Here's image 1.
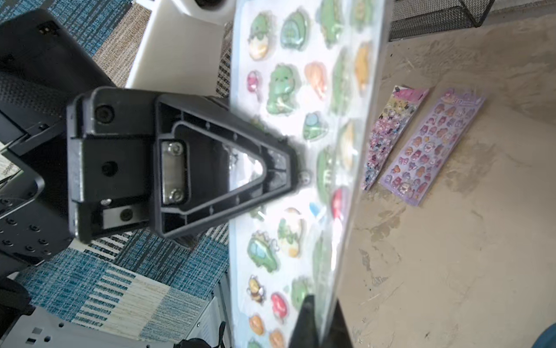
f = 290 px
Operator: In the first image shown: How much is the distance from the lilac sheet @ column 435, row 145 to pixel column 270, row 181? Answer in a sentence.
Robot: From the lilac sheet @ column 435, row 145 to pixel column 270, row 181 it is 42 cm.
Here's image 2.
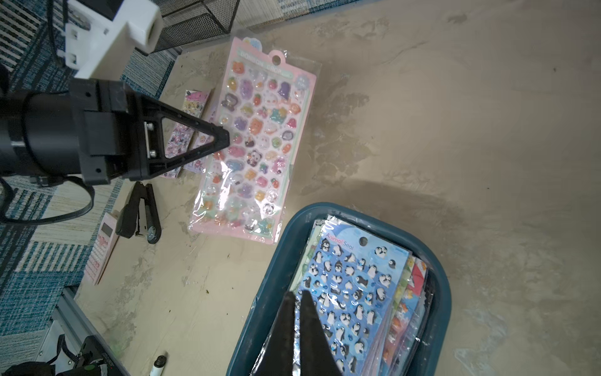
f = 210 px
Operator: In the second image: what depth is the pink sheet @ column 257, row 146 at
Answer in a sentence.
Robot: In camera coordinates, the pink sheet @ column 257, row 146 has a depth of 22 cm.
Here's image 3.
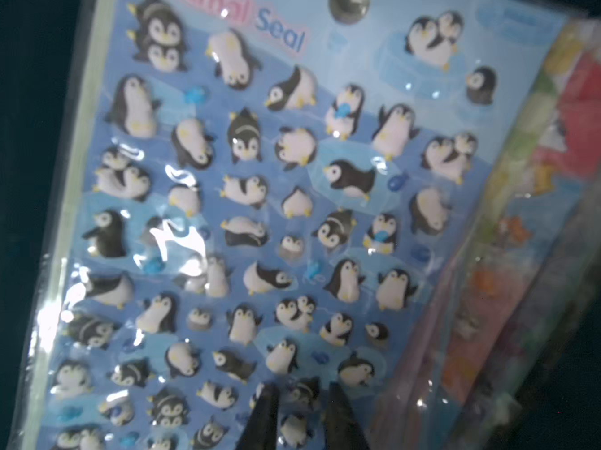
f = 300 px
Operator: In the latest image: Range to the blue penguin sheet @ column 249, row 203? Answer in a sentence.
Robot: As far as I can tell, the blue penguin sheet @ column 249, row 203 is 9 cm from the camera.
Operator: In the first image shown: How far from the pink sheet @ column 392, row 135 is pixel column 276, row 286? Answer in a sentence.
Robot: The actual distance between pixel column 276, row 286 and the pink sheet @ column 392, row 135 is close to 48 cm.
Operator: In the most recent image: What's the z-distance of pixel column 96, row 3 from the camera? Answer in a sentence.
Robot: Seen from the camera, pixel column 96, row 3 lies at a depth of 8 cm.
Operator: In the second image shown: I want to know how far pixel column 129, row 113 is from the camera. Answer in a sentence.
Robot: Pixel column 129, row 113 lies at roughly 15 cm from the camera.
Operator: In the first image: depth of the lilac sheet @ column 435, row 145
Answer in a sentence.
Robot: Measured from the camera, the lilac sheet @ column 435, row 145 is 45 cm away.
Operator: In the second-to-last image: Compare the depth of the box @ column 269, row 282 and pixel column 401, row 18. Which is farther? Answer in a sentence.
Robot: Between the box @ column 269, row 282 and pixel column 401, row 18, the one lying at greater depth is pixel column 401, row 18.
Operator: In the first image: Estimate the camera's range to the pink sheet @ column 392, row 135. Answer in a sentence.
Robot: The pink sheet @ column 392, row 135 appears at a camera distance of 55 cm.
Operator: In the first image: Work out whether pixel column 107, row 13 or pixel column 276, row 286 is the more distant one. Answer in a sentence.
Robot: Of the pair pixel column 107, row 13 and pixel column 276, row 286, the one farther out is pixel column 107, row 13.
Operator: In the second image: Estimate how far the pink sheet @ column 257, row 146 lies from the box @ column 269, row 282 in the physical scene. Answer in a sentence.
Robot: A straight line from the box @ column 269, row 282 to the pink sheet @ column 257, row 146 would be 15 cm long.
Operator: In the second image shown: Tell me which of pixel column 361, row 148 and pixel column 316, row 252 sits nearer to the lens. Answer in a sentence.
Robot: From the camera's viewpoint, the closer of pixel column 361, row 148 and pixel column 316, row 252 is pixel column 316, row 252.
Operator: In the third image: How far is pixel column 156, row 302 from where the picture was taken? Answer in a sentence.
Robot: The estimated depth of pixel column 156, row 302 from the camera is 9 cm.
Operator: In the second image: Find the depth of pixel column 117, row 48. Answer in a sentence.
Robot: Along the camera's viewing axis, pixel column 117, row 48 is 16 cm out.
